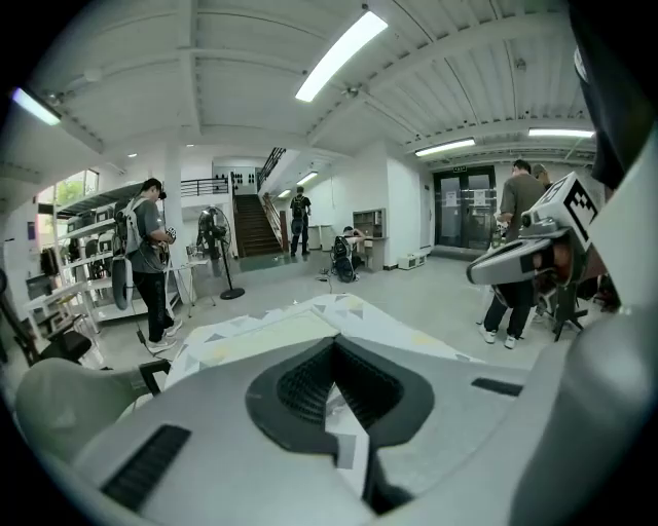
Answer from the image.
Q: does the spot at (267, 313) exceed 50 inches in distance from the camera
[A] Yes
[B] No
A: [B] No
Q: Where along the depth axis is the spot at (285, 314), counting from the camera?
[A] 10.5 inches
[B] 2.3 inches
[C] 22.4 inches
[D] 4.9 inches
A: [C] 22.4 inches
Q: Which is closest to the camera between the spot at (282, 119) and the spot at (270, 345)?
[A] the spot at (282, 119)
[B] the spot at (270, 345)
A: [B] the spot at (270, 345)
